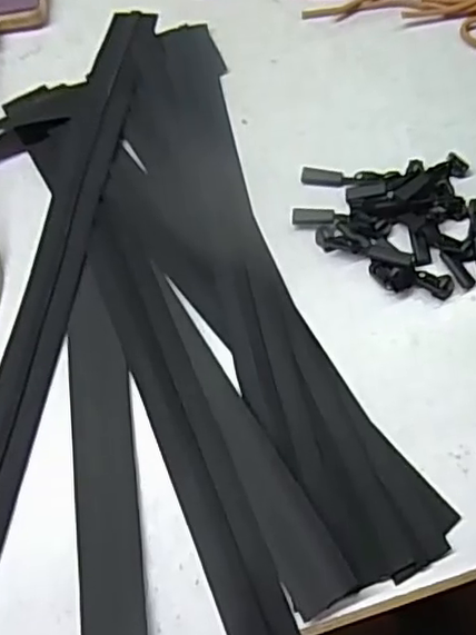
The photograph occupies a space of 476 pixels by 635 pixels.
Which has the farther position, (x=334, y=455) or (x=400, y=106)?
(x=400, y=106)

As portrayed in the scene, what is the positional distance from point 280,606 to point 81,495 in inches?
4.38

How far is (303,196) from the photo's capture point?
39.0 cm

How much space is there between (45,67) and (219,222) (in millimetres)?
173

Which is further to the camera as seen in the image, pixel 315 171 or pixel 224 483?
pixel 315 171

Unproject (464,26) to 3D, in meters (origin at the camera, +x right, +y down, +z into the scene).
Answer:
(0.143, -0.184, 0.420)

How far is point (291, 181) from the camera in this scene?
0.396m

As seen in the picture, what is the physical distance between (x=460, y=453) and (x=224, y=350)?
0.132m

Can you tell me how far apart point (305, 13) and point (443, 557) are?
345 mm

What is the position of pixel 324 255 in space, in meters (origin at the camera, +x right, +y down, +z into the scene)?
(0.048, -0.035, 0.376)

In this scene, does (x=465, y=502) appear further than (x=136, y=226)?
No

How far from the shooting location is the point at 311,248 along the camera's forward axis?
37.8cm

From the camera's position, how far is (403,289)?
1.180 ft

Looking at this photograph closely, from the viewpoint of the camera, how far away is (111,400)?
1.177ft

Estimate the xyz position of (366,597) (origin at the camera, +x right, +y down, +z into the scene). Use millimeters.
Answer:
(59, 129, 308)

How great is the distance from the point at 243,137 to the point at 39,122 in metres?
0.127

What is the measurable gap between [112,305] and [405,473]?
0.588 ft

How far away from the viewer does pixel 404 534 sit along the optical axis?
0.313m

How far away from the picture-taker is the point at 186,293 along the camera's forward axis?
1.238 feet

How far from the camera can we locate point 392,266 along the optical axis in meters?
0.364

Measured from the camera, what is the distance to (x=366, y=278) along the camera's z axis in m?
0.368
